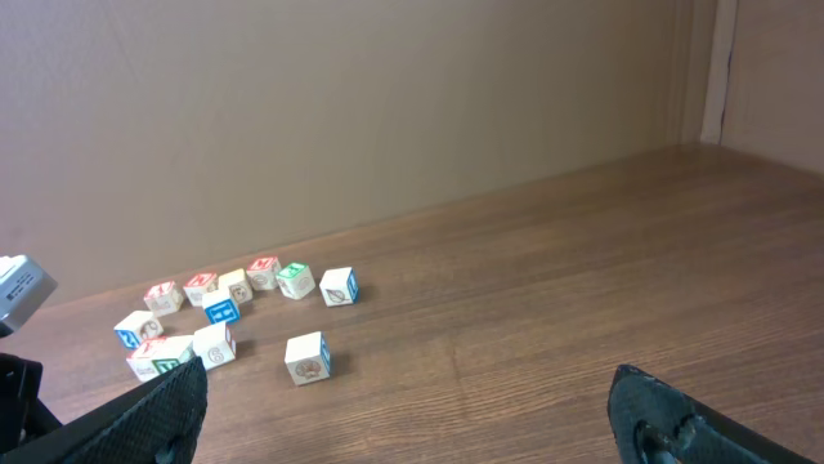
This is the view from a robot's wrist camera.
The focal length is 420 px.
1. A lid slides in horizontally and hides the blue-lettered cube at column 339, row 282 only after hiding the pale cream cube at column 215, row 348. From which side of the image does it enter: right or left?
left
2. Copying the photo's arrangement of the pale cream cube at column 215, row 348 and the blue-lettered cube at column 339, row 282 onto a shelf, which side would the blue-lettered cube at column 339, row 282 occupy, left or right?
right
